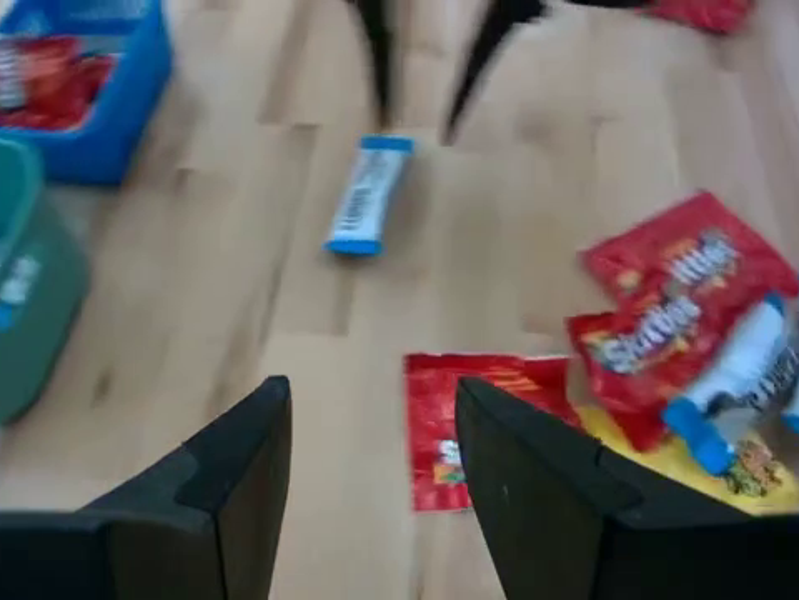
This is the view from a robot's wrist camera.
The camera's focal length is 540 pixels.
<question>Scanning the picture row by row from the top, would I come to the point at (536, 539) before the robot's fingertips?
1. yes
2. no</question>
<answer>2</answer>
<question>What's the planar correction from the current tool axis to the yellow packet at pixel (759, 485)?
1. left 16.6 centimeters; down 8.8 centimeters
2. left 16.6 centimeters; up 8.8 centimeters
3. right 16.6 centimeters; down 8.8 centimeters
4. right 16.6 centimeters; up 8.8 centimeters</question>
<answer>3</answer>
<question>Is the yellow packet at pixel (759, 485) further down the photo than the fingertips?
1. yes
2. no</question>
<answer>1</answer>
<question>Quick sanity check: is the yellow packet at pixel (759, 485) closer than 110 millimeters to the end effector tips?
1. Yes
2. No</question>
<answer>2</answer>
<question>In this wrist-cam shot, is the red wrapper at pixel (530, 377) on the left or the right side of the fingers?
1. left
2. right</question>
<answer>2</answer>
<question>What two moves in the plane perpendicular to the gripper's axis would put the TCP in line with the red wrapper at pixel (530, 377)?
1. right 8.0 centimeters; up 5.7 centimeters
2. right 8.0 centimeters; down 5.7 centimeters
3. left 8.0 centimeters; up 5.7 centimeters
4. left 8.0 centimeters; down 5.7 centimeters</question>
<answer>2</answer>
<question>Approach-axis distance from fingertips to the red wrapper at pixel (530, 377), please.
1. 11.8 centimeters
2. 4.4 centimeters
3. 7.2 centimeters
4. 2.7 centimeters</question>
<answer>1</answer>
